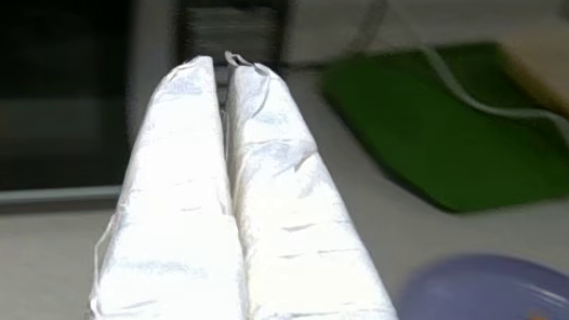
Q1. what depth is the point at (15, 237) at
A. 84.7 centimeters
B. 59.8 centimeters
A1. B

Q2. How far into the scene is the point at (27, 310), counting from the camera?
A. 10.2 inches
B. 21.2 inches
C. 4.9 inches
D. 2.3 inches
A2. B

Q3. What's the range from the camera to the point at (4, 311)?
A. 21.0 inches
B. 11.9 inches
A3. A

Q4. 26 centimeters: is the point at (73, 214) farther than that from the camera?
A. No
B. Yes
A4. B

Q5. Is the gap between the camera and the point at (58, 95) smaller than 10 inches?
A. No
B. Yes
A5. A

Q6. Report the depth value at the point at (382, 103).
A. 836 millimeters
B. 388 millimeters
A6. A

